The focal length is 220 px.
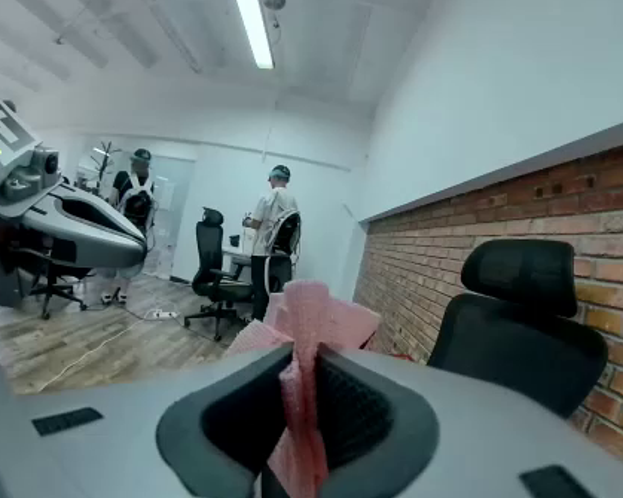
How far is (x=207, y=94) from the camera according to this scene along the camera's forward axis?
3245 mm

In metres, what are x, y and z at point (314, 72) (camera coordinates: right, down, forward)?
(0.065, -2.659, 2.792)

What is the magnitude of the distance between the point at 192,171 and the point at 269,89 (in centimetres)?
194.9

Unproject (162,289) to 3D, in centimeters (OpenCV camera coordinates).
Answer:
(-225.7, 64.9, 302.7)

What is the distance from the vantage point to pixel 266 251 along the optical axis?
2293 mm

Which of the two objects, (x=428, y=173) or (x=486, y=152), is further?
(x=428, y=173)

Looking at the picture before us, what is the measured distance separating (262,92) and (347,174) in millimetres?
2056

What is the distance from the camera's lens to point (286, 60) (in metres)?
2.62

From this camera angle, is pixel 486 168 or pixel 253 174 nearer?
pixel 486 168

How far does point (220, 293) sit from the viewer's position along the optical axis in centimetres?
216.5

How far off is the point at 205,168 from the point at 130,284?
2.20 meters

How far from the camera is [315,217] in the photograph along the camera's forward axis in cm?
336.1

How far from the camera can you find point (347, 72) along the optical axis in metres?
2.66

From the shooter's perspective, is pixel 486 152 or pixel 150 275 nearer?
pixel 486 152

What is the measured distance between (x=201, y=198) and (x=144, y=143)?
1.78 m

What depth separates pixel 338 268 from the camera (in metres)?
3.36

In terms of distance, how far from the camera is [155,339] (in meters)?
1.74
